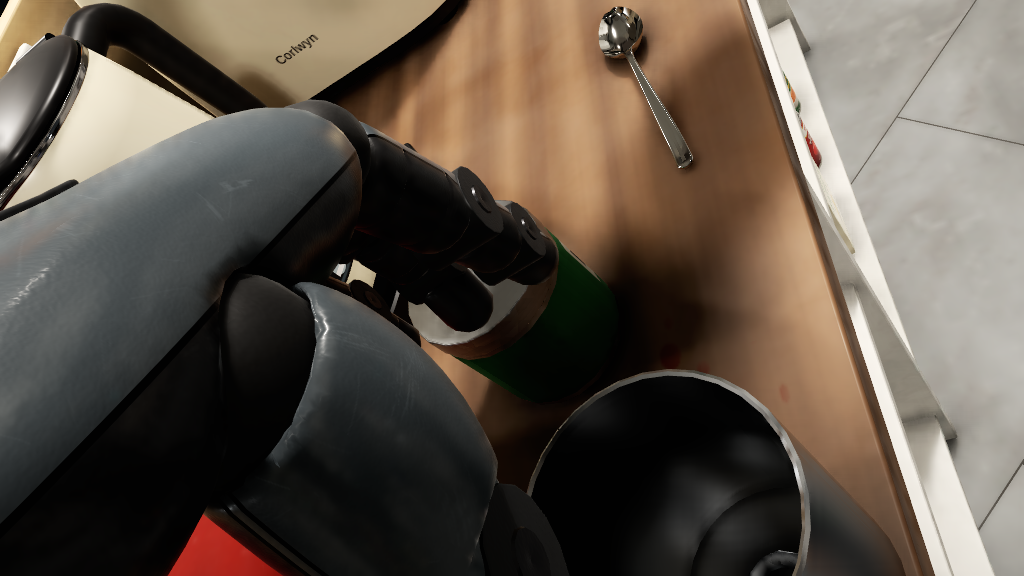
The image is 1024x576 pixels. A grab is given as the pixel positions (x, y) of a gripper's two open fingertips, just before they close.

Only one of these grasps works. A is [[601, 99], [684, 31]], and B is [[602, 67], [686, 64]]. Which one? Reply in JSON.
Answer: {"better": "A", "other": "blocked"}

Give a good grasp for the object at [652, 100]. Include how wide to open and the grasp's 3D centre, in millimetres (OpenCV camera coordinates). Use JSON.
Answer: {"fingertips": [[629, 107], [674, 80]], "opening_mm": 28, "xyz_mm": [77, -108, 444]}

